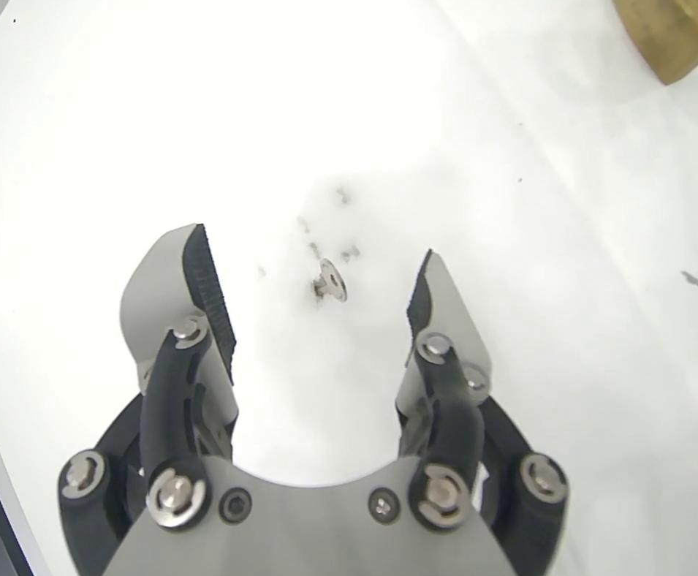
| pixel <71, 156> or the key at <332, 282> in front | the key at <332, 282> |
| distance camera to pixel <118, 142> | 203 mm |
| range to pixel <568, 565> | 143 mm |
